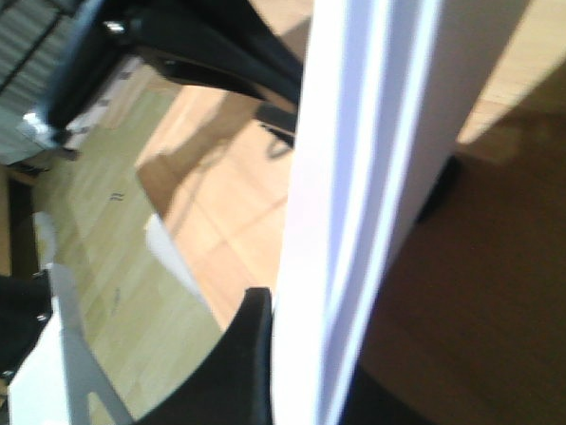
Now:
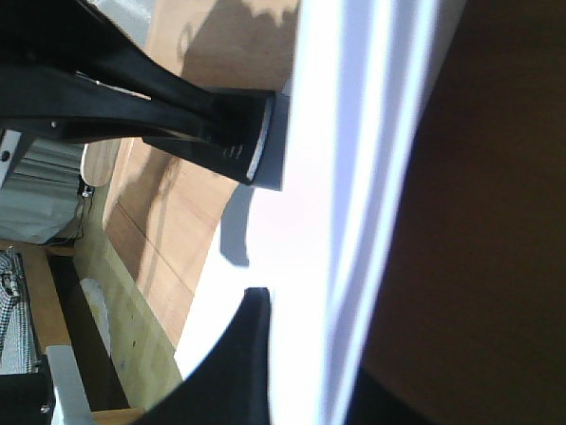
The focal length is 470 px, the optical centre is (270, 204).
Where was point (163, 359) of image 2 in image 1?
[101, 312]
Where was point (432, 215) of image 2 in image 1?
[489, 239]
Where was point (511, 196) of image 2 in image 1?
[556, 241]
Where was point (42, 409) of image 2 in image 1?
[38, 317]
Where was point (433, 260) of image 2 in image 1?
[481, 271]
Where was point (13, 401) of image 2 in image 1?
[15, 300]
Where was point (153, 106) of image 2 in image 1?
hidden
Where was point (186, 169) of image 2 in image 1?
[250, 144]
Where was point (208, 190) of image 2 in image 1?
[271, 168]
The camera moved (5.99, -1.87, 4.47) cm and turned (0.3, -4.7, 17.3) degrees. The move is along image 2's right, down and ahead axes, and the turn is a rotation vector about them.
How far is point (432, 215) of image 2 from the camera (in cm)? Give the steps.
Match in image 1: (489, 239)
Lens distortion: small
Corrected for the turn = (489, 239) rotated by (-0.3, 4.7, -17.3) degrees = (538, 167)
Parallax in x = 538 - 432 = 106 px
Pixels from centre = 538 - 270 = 268 px
Depth = (focal length * move right - pixels from centre * move ahead) / parallax = (470 * 5.99 - 268 * 4.47) / 106 = (2815.3 - 1197.96) / 106 = 1617.34 / 106 = 15.3 cm
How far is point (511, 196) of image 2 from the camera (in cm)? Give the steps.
Match in image 1: (556, 241)
Lens distortion: small
Corrected for the turn = (556, 241) rotated by (-0.3, 4.7, -17.3) degrees = (610, 148)
Parallax in x = 610 - 511 = 99 px
Pixels from centre = 610 - 270 = 340 px
Depth = (focal length * move right - pixels from centre * move ahead) / parallax = (470 * 5.99 - 340 * 4.47) / 99 = (2815.3 - 1519.8) / 99 = 1295.5 / 99 = 13.1 cm
